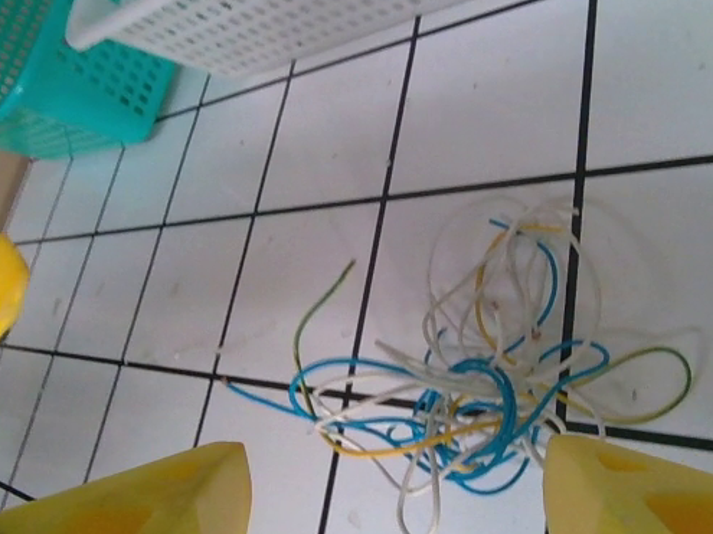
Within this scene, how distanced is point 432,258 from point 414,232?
0.061 ft

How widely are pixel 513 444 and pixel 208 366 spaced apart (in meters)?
0.19

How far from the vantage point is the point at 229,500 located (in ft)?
0.28

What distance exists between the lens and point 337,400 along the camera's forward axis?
0.877ft

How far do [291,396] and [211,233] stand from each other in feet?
0.47

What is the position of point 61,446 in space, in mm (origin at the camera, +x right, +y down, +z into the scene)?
(-205, 125, 402)

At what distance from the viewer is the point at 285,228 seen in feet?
1.09

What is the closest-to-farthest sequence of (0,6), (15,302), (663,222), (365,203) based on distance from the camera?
(15,302) → (663,222) → (365,203) → (0,6)

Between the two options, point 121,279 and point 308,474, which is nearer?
point 308,474

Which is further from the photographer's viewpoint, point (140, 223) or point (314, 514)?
point (140, 223)

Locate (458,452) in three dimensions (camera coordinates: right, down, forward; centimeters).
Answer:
(3.7, 6.7, 20.5)

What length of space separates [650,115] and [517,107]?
0.06 meters

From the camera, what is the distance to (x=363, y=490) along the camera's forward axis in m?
0.24

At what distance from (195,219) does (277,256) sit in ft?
0.32

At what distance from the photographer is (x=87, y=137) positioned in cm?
46.2

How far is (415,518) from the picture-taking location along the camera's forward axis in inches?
8.84

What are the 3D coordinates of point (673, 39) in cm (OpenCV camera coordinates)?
(12.8, -9.2, 22.2)

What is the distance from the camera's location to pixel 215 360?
0.33 m

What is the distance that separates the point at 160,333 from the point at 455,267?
8.46 inches

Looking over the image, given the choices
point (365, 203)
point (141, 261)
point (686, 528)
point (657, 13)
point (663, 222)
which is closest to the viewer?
point (686, 528)

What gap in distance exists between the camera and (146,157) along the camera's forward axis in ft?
1.54

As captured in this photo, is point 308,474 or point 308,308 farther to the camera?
point 308,308

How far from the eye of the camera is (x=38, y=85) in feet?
1.24
